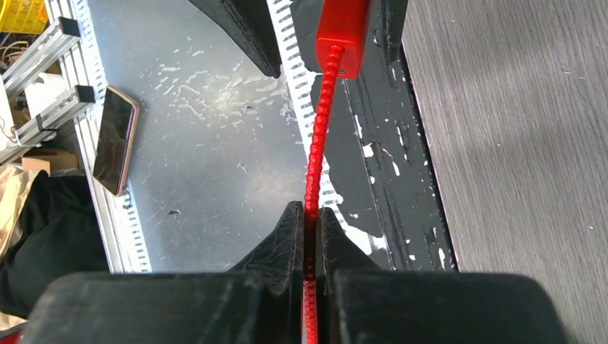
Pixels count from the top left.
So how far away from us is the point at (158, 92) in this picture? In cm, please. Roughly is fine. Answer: About 51cm
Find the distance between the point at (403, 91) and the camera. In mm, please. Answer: About 327mm
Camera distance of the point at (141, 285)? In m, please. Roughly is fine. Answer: About 0.03m
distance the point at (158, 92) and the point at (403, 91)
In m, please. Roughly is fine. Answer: About 0.36m
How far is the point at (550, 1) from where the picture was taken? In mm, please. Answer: About 258mm
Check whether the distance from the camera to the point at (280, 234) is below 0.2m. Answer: Yes
